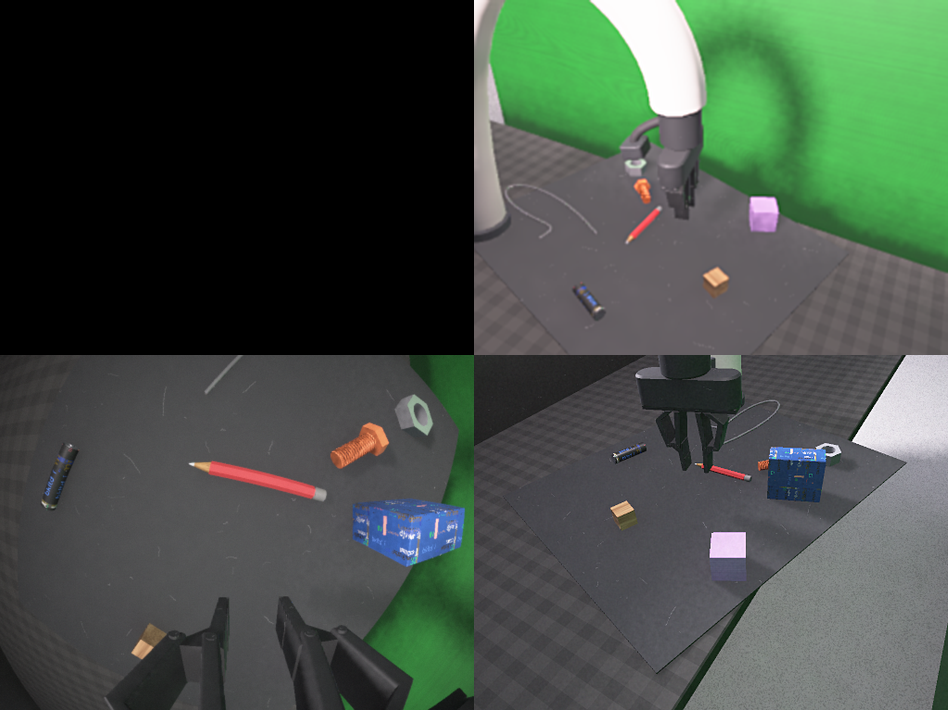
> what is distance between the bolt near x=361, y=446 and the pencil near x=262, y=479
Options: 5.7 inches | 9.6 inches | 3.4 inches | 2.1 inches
3.4 inches
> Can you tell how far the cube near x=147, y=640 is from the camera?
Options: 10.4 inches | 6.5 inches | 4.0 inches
6.5 inches
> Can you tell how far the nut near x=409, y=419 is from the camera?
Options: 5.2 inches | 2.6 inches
5.2 inches
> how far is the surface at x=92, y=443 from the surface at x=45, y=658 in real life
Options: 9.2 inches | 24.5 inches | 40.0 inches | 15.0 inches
15.0 inches
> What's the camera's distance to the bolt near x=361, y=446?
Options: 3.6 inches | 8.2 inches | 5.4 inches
5.4 inches
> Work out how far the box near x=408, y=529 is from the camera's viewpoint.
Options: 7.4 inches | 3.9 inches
3.9 inches
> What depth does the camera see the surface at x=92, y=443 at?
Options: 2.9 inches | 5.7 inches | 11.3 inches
5.7 inches
